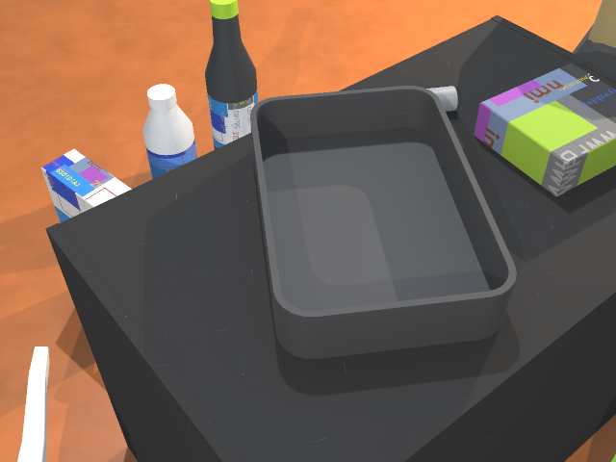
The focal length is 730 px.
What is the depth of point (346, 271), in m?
0.432
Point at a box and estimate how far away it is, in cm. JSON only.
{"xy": [553, 127], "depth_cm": 48.5}
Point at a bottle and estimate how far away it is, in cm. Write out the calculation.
Pixel: (229, 76)
Endpoints: (205, 75), (255, 69)
Size in pixels = √((255 − 205)² + (75 − 69)²) = 50 px
Real size ≈ 5.9 cm
Distance = focal length × real size / size in pixels = 730 × 5.9 / 50 = 86.1 cm
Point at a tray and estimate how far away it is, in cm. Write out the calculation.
Pixel: (374, 224)
Endpoints: (263, 231), (487, 205)
Size in pixels = √((487 − 263)² + (231 − 205)²) = 226 px
Real size ≈ 13.1 cm
Distance = focal length × real size / size in pixels = 730 × 13.1 / 226 = 42.3 cm
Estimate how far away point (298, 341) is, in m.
0.382
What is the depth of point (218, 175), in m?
0.499
